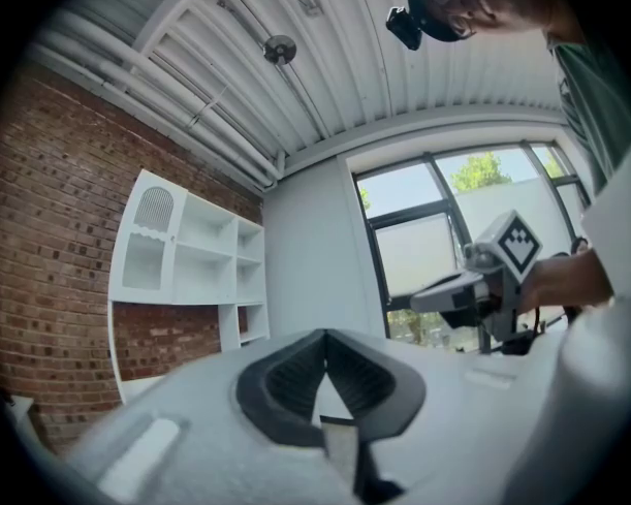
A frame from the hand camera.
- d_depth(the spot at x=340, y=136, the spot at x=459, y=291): 1.32 metres
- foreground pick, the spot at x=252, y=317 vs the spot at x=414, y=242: the spot at x=252, y=317
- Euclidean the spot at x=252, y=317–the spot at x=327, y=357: 1.32 metres
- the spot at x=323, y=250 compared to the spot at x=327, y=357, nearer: the spot at x=327, y=357
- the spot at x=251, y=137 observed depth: 1.37 metres
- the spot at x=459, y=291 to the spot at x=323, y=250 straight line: 1.27 metres
